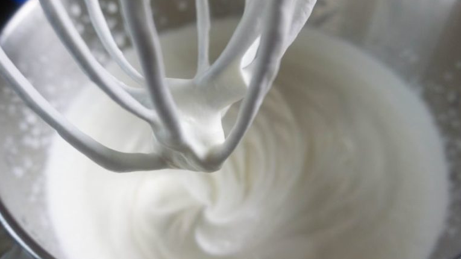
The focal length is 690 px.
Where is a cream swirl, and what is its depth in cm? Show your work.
Pixel: (267, 197)
Opposite edges: (56, 231), (442, 161)
Size in pixels = sqrt((442 - 56)^2 + (231 - 161)^2) = 392 px
True size ≈ 16.5 cm
Distance = focal length * true size / size in pixels = 690 * 16.5 / 392 = 29.0 cm
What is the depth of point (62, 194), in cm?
27.4
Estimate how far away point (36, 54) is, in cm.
27.2
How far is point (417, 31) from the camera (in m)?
0.298
